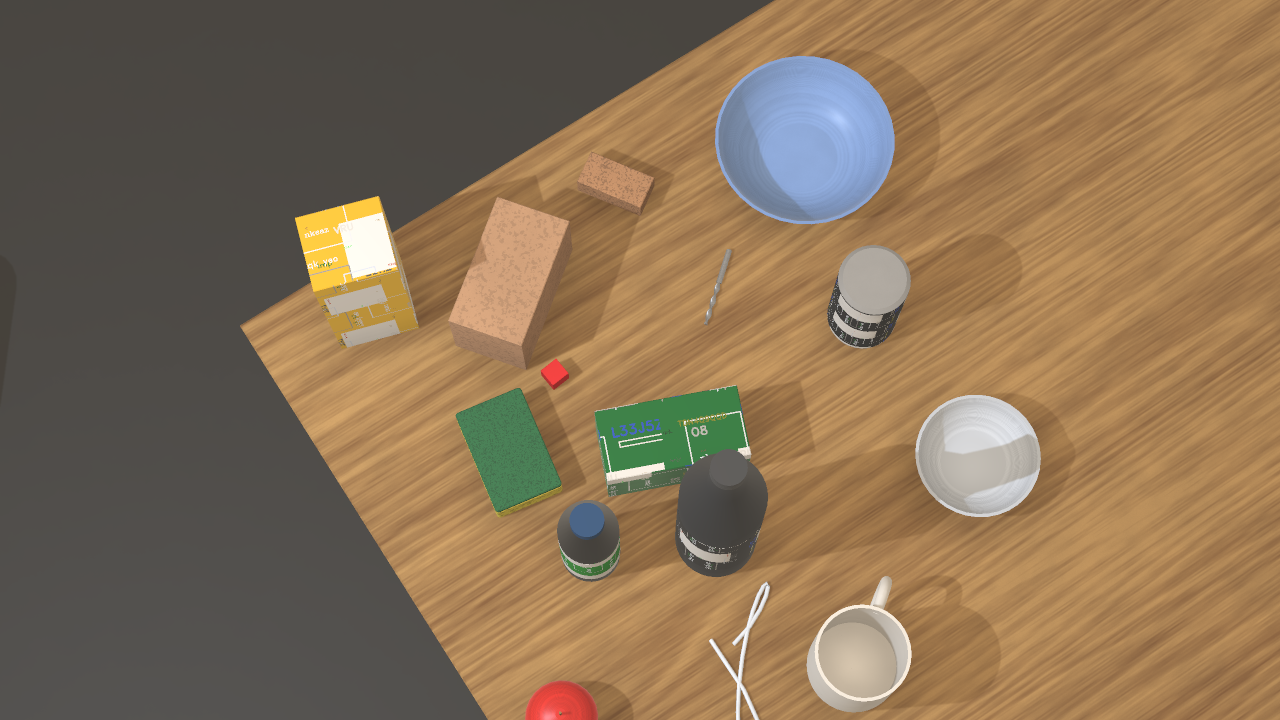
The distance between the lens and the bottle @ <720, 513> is one hundred seventy-six centimetres.
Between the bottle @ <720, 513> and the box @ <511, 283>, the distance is thirty-three centimetres.
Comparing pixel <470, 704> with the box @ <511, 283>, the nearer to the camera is the box @ <511, 283>.
